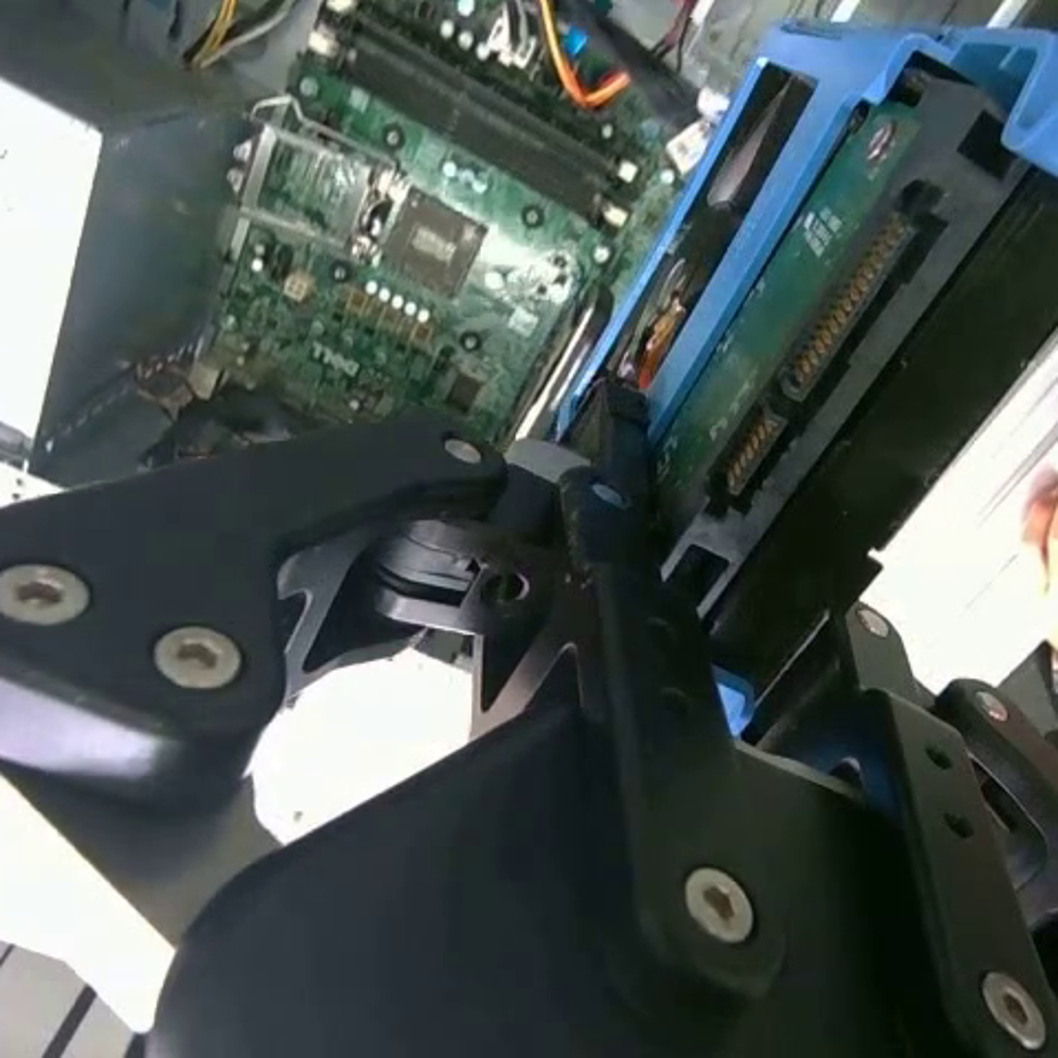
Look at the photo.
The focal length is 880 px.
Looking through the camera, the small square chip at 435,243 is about 44.1 centimeters away.
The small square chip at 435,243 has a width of 4.2 centimeters.
